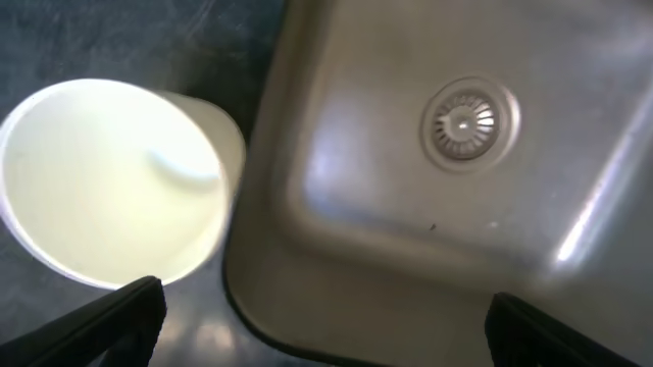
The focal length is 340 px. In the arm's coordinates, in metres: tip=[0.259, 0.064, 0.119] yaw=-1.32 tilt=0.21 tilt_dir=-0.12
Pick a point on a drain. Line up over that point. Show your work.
Drain: pixel (464, 121)
Going straight down, the gripper lands at: (314, 183)
Offset right in the picture ≈ 0.089 m
Offset up in the picture ≈ 0.039 m
Picture right, in the arm's axes = (cos(yaw), sin(yaw)) = (cos(-1.32), sin(-1.32)) = (0.248, -0.969)
Picture up, in the arm's axes = (-sin(yaw), cos(yaw)) = (0.969, 0.248)
Move = offset right × picture right + offset up × picture up = 0.089 × (0.248, -0.969) + 0.039 × (0.969, 0.248) = (0.060, -0.077) m
Target = tip + move = (0.259, 0.064) + (0.060, -0.077) = (0.319, -0.013) m
Length of the move = √(0.060² + (-0.077)²) = 0.098 m
Already lined up (within 0.02 m)? 0.098 ≥ 0.02, so no
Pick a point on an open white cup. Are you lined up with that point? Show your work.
Open white cup: pixel (107, 184)
Going straight down, the gripper lands at: (314, 183)
Offset right in the picture ≈ -0.087 m
Offset up in the picture ≈ 0.017 m
Picture right, in the arm's axes = (cos(yaw), sin(yaw)) = (cos(-1.32), sin(-1.32)) = (0.248, -0.969)
Picture up, in the arm's axes = (-sin(yaw), cos(yaw)) = (0.969, 0.248)
Move = offset right × picture right + offset up × picture up = -0.087 × (0.248, -0.969) + 0.017 × (0.969, 0.248) = (-0.005, 0.089) m
Target = tip + move = (0.259, 0.064) + (-0.005, 0.089) = (0.254, 0.153) m
Length of the move = √((-0.005)² + 0.089²) = 0.089 m
Lined up (within 0.02 m)? 0.089 ≥ 0.02, so no
